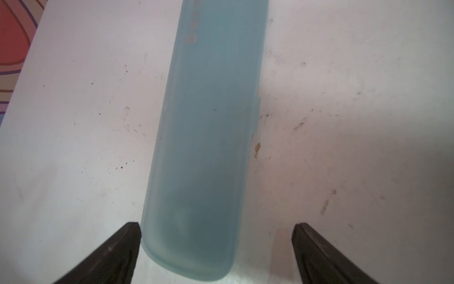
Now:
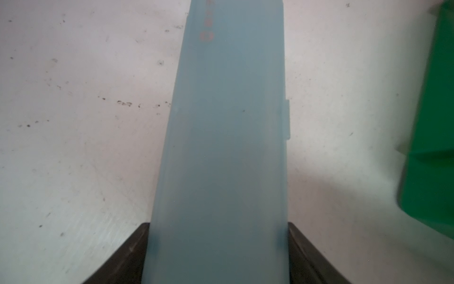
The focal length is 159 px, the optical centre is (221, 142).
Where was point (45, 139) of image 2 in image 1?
[136, 181]
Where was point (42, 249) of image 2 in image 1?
[152, 272]
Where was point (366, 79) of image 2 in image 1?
out of view
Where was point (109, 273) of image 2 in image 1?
on the gripper
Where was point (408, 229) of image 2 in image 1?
out of view
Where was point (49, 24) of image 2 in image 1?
[118, 81]
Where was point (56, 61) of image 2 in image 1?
[129, 113]
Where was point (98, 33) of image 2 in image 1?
[154, 78]
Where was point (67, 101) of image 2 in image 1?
[144, 146]
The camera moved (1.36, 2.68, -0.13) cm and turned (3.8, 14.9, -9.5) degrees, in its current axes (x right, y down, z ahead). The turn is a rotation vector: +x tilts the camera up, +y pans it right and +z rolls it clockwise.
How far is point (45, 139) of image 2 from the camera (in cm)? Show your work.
In image 1: (136, 181)
Lens distortion: small
Corrected for the turn = (136, 181) rotated by (-3.8, -14.9, 9.5) degrees = (62, 180)
Parallax in y = 180 − 139 = 41 px
Pixels from centre = 180 − 142 = 38 px
Depth = (focal length × move down − pixels from centre × move ahead) / parallax = (159 × 2.68 − 38 × (-0.13)) / 41 = (426.12 − (-4.94)) / 41 = 431.06 / 41 = 10.5 cm
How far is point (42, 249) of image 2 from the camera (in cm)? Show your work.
In image 1: (152, 272)
Lens distortion: small, but non-square pixels can throw off triangulation
Depth ≈ 10.1 cm
